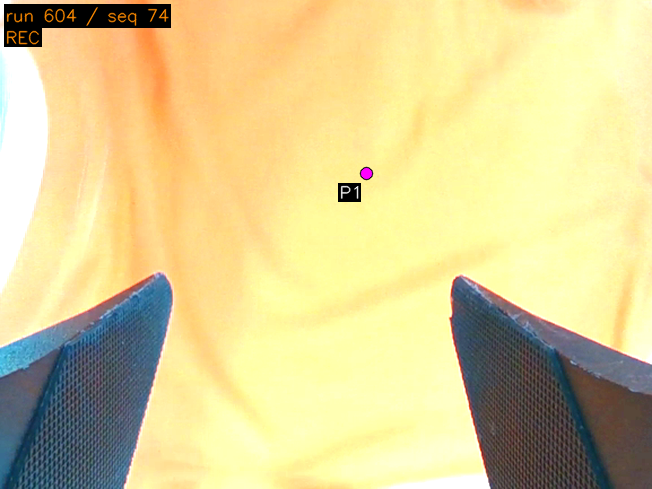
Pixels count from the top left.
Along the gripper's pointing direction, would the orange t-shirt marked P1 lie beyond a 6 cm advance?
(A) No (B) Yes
B
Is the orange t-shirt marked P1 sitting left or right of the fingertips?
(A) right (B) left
A
